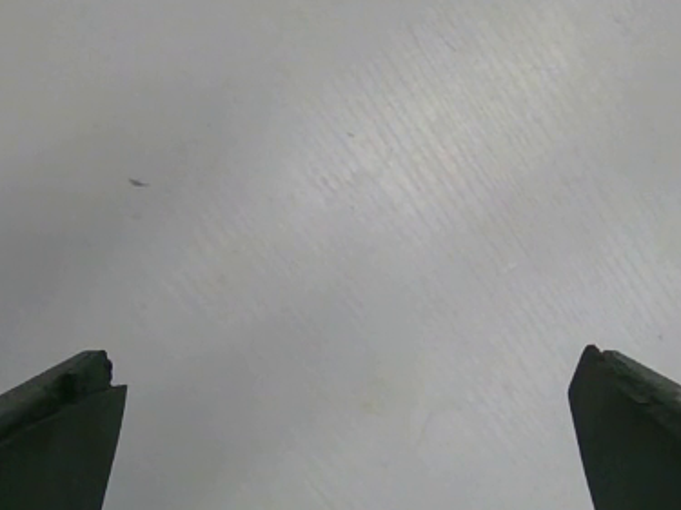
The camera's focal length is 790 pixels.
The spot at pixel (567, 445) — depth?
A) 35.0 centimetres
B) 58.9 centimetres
A
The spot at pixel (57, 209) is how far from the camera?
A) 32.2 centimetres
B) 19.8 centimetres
A
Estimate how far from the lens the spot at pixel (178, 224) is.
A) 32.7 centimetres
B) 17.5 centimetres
A
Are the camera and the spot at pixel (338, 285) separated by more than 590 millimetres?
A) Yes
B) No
B
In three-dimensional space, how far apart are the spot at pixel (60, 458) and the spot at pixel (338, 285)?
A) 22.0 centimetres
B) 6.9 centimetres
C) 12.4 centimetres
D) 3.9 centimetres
A
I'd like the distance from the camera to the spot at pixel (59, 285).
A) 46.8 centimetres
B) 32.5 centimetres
B
